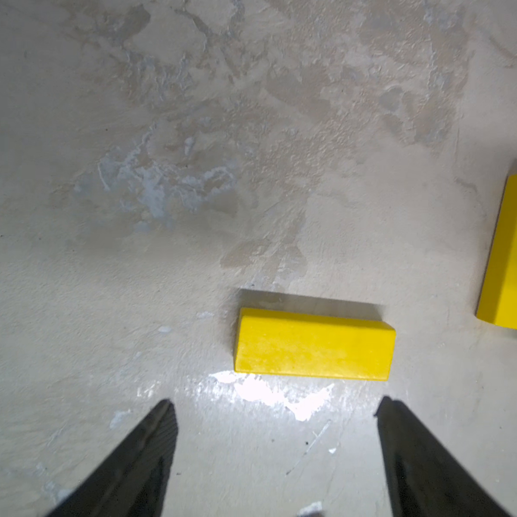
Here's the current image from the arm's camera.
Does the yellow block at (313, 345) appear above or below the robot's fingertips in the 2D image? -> above
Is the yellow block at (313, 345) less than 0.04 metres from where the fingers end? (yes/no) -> no
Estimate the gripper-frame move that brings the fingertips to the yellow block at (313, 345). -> right 0.015 metres; down 0.028 metres; forward 0.059 metres
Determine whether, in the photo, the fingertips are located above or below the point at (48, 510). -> above
